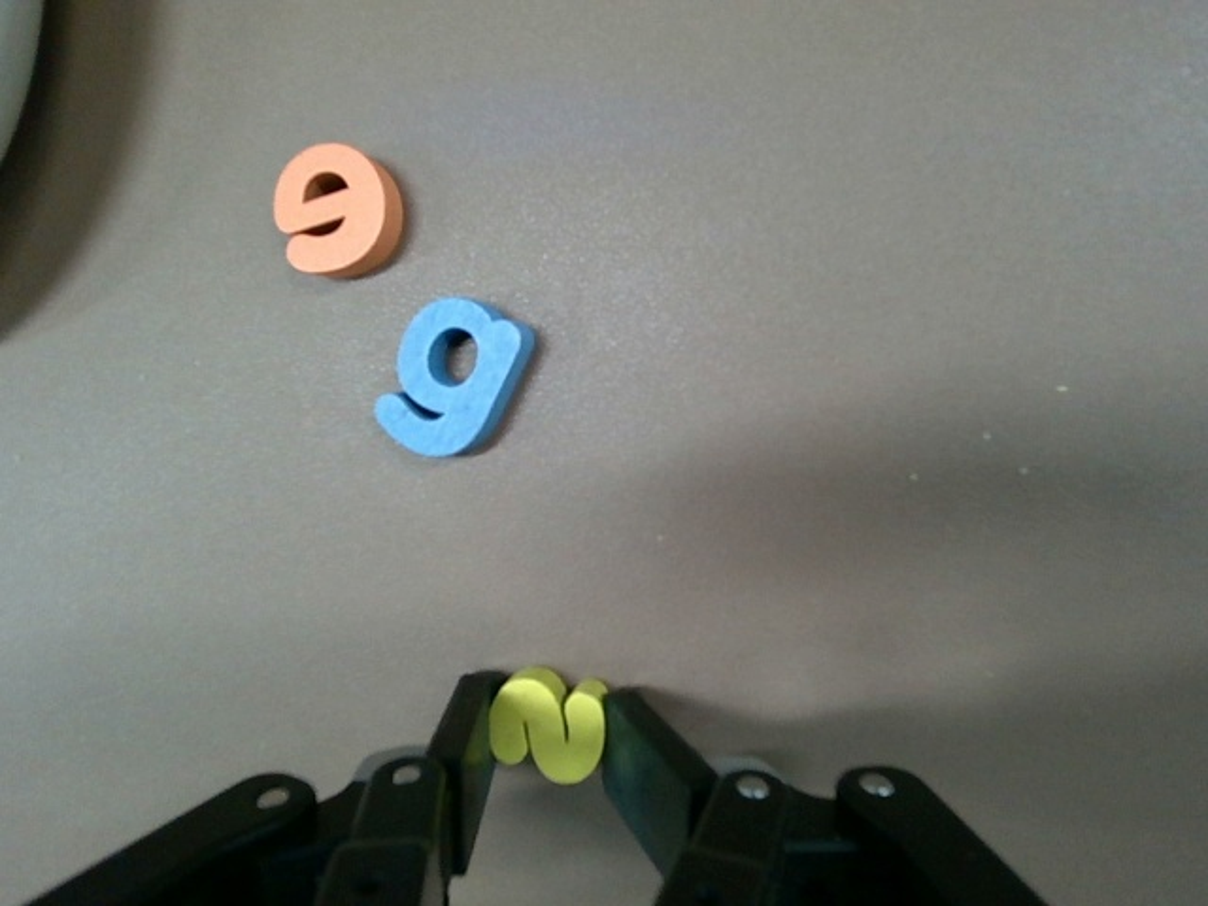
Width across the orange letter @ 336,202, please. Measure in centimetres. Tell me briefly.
The physical width of the orange letter @ 336,202 comes out to 2.7 cm.
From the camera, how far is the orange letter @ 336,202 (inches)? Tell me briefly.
The orange letter @ 336,202 has a depth from the camera of 5.9 in.
